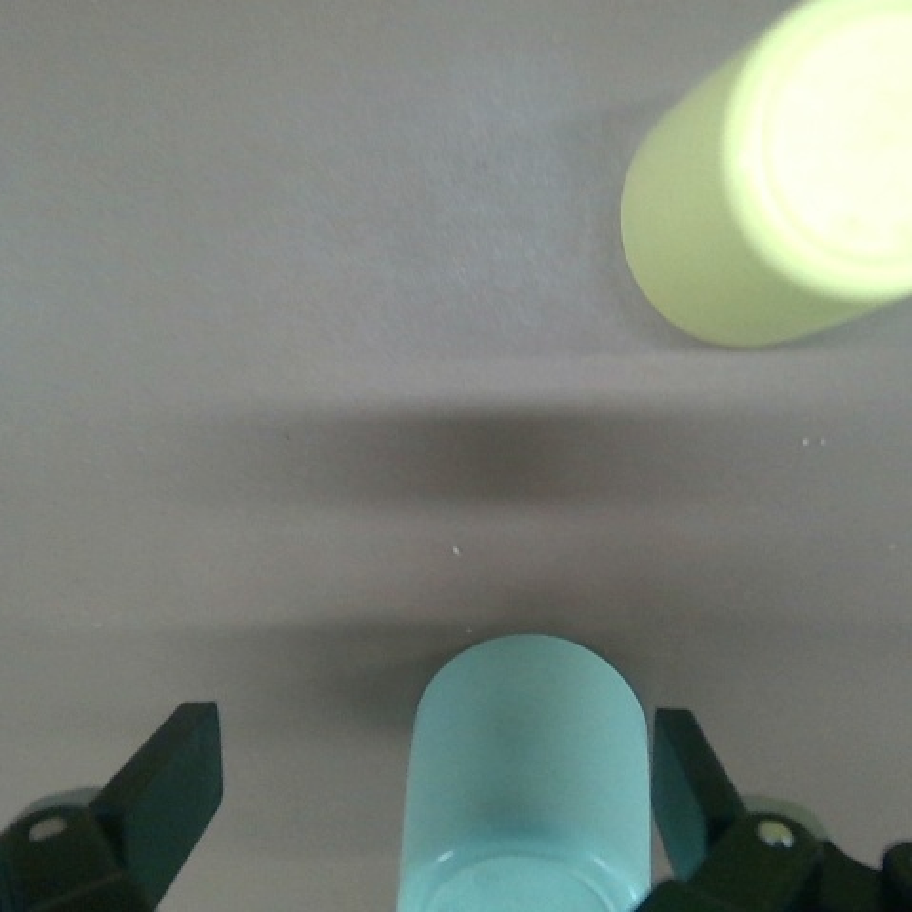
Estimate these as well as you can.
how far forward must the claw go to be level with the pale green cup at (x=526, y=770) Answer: Around 1.1cm to go.
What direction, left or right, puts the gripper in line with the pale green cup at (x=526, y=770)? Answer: Right, no doubt.
